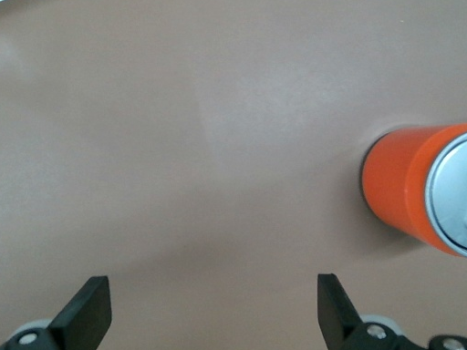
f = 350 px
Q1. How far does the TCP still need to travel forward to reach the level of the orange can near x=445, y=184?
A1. 27.2 centimeters.

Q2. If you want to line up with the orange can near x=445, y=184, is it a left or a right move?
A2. Right.

